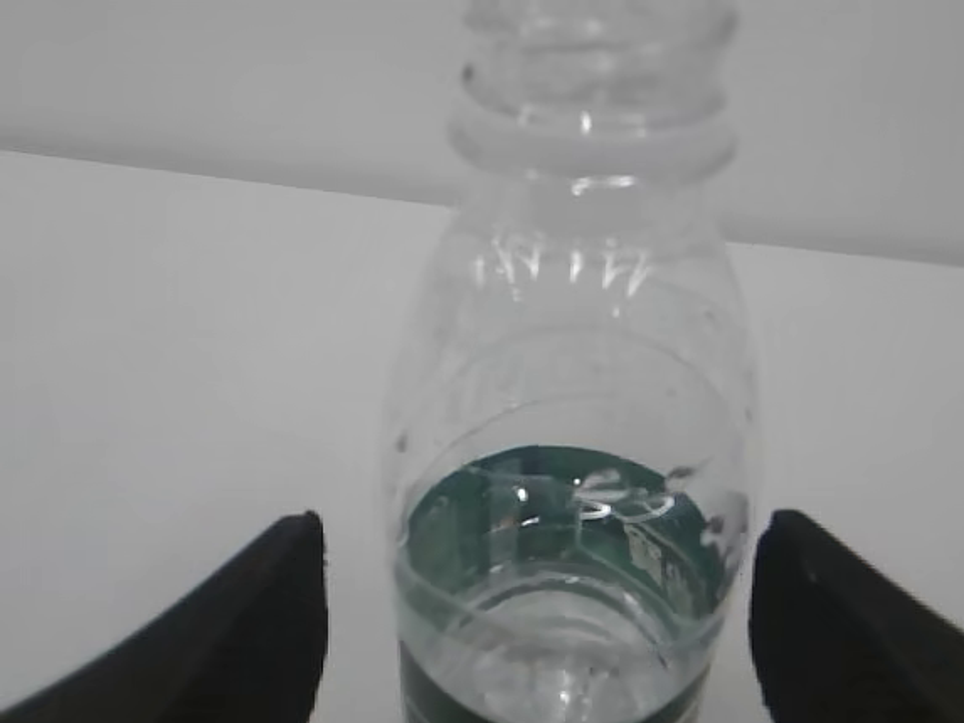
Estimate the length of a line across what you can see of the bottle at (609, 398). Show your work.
Real size ~ 13.5 cm
Endpoints: (389, 398), (754, 398)
Size in pixels = 754 - 389 = 365 px
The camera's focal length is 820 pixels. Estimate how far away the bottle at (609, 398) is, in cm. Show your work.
Depth = focal length * real size / size in pixels = 820 * 13.5 / 365 = 30.3 cm
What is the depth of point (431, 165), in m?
0.44
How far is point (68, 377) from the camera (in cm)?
30.3
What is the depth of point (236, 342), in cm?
32.5
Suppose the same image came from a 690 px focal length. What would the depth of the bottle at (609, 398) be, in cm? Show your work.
Depth = focal length * real size / size in pixels = 690 * 13.5 / 365 = 25.5 cm
